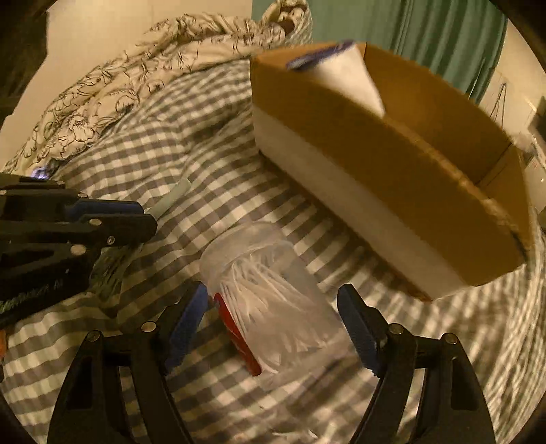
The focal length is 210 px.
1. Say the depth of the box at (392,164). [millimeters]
~86 millimeters
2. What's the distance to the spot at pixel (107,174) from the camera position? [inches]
~6.4 inches
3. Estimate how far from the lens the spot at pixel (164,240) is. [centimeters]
~15.6 centimeters
